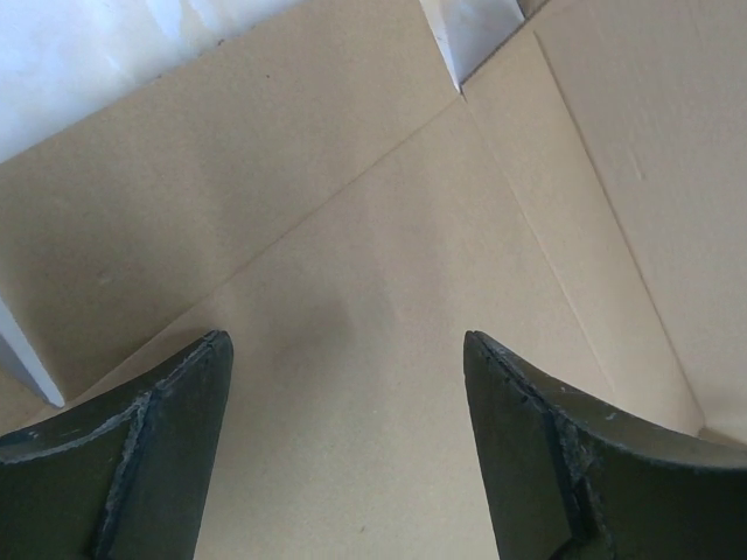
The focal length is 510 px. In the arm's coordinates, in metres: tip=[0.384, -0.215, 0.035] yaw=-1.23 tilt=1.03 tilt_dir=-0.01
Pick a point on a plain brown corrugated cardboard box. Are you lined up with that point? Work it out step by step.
Plain brown corrugated cardboard box: at (325, 207)
Where the gripper would land if lowered straight down: (311, 341)
Offset right in the image ≈ 0.005 m
Offset up in the image ≈ 0.046 m
Image right, in the arm's axes = (cos(yaw), sin(yaw)) = (cos(-1.23), sin(-1.23)) = (0.334, -0.942)
Image up, in the arm's axes = (-sin(yaw), cos(yaw)) = (0.942, 0.334)
Move = offset right · image right + offset up · image up = 0.005 · (0.334, -0.942) + 0.046 · (0.942, 0.334) = (0.045, 0.011) m
Goal = tip + move = (0.384, -0.215) + (0.045, 0.011) = (0.429, -0.204) m
Distance to move = √(0.045² + 0.011²) = 0.046 m
Lined up (within 0.02 m)? 0.046 ≥ 0.02, so no
